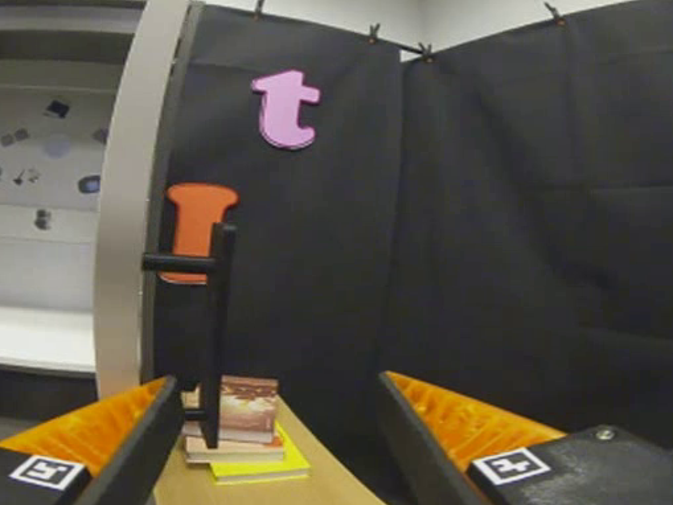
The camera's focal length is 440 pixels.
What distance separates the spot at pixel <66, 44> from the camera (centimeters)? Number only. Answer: 54.5
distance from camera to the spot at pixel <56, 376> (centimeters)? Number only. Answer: 78.6
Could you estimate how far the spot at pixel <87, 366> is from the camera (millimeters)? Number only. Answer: 511
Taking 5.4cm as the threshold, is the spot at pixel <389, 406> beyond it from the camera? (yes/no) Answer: Yes
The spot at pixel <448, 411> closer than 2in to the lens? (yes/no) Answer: No
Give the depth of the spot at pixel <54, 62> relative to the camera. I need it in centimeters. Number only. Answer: 67.2
